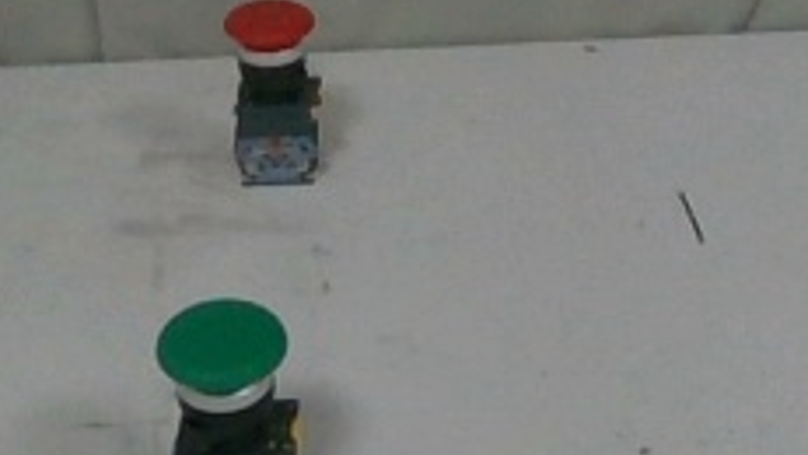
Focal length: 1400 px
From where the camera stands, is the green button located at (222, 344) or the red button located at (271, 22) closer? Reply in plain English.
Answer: The green button, I think.
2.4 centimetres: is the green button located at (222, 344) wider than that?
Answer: Yes
